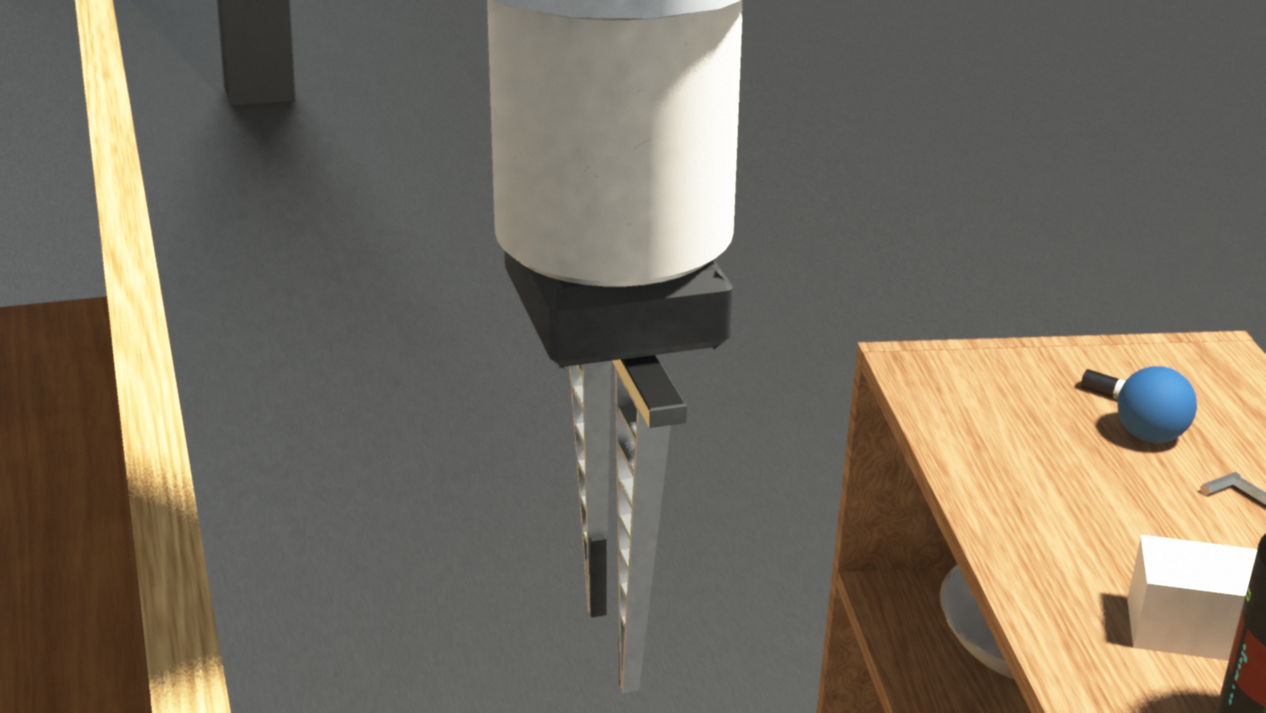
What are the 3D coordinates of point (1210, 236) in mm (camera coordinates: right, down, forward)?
(1154, -239, 3484)

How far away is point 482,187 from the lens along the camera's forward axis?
3.564m

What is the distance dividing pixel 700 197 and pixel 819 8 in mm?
4359

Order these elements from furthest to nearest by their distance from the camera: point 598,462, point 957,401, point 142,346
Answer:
point 957,401 → point 142,346 → point 598,462

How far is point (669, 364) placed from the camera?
9.659 feet

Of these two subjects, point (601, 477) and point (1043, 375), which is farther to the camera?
point (1043, 375)

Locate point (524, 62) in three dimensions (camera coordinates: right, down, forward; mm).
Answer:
(-27, -74, 440)

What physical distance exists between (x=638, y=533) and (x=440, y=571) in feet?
6.371

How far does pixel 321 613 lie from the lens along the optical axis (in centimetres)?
231.4

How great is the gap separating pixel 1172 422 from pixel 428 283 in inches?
84.42

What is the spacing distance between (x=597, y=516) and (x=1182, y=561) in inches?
21.57

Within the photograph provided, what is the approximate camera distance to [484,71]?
417.2 cm

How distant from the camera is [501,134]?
1.507ft

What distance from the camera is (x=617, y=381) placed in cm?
48.9

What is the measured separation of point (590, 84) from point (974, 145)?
354.2cm

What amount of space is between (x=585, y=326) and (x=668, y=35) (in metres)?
0.082

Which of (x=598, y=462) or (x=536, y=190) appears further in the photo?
(x=598, y=462)

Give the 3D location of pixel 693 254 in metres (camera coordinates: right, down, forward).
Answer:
(0.016, -0.027, 0.465)

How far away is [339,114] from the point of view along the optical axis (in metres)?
3.890

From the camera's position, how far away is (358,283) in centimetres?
316.4

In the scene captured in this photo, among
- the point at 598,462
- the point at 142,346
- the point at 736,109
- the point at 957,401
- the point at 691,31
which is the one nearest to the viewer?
the point at 691,31

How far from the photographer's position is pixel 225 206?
11.272ft
